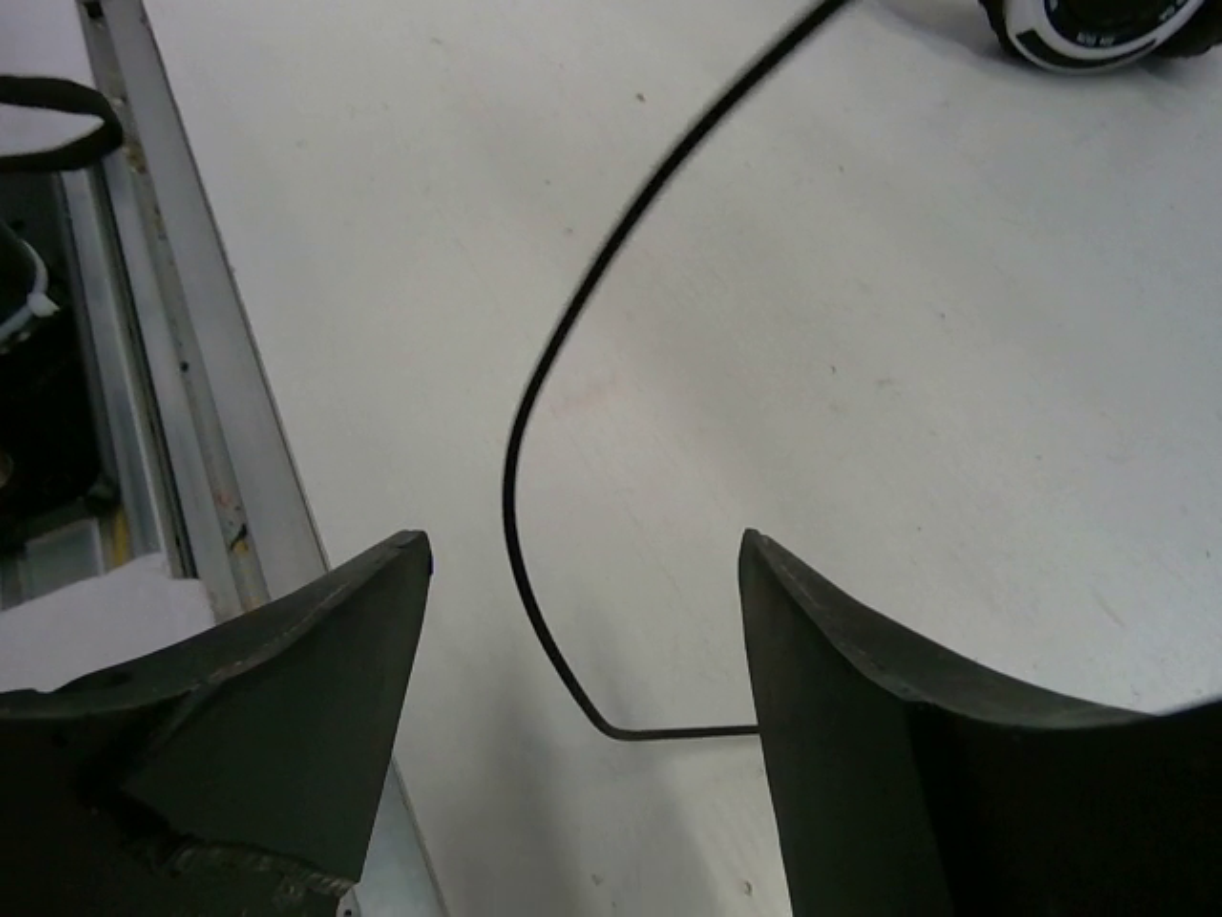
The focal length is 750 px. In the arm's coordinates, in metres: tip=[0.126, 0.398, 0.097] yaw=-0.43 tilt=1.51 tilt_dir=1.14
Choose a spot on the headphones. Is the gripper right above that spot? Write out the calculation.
Headphones: pixel (1066, 37)
Spot straight below the gripper: (586, 689)
Error right in the picture ≈ 0.224 m
Error up in the picture ≈ 0.305 m
Picture right, in the arm's axes = (cos(yaw), sin(yaw)) = (cos(-0.43), sin(-0.43)) = (0.909, -0.417)
Picture up, in the arm's axes = (-sin(yaw), cos(yaw)) = (0.417, 0.909)
Move = error right * picture right + error up * picture up = 0.224 * (0.909, -0.417) + 0.305 * (0.417, 0.909) = (0.331, 0.184) m
New position = tip + move = (0.126, 0.398) + (0.331, 0.184) = (0.457, 0.582) m
Length of the move = sqrt(0.331^2 + 0.184^2) = 0.379 m
Lined up (within 0.02 m)? 0.379 >= 0.02, so no
